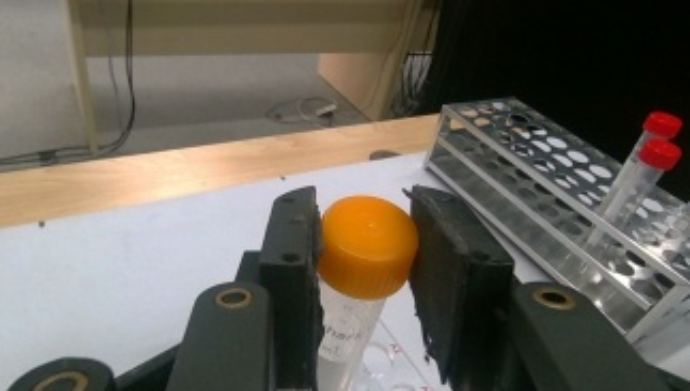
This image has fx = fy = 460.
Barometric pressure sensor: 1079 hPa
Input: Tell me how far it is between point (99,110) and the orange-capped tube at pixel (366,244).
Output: Around 73.2 inches
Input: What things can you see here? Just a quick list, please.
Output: Capped tubes, metal rack, gripper, table, cables
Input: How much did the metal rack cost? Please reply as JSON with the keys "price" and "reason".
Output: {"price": null, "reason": "The photo doesn't show what the rack cost, so I can't tell."}
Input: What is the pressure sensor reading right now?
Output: 1079 hPa
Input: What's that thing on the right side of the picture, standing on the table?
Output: It's a metal rack with rows of round holes, holding tubes with red caps.
